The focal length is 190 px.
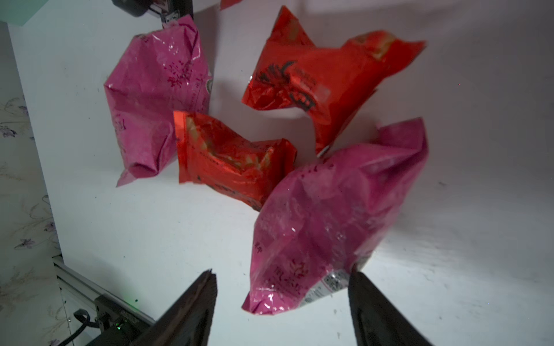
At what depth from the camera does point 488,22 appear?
0.289ft

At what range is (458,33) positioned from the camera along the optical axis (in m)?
0.093

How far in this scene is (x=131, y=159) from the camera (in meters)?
0.136

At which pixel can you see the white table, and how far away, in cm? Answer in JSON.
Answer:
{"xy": [149, 233], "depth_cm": 23.3}

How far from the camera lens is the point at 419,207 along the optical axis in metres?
0.112

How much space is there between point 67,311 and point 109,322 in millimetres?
212

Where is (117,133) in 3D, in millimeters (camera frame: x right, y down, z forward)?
(-110, -25, 134)

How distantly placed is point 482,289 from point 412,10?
0.472ft

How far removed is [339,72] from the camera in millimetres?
85

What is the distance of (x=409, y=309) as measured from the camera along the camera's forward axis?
4.87 inches

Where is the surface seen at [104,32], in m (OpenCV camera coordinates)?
(-0.183, -0.138, 0.205)

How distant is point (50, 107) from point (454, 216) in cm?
48.7

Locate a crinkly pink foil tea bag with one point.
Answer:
[336, 216]

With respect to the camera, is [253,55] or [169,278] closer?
[253,55]

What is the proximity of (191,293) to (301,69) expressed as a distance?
0.338ft

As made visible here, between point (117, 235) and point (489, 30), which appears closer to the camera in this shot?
point (489, 30)

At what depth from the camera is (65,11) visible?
231mm

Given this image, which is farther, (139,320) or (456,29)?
(139,320)

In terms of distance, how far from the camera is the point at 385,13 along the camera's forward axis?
0.338ft
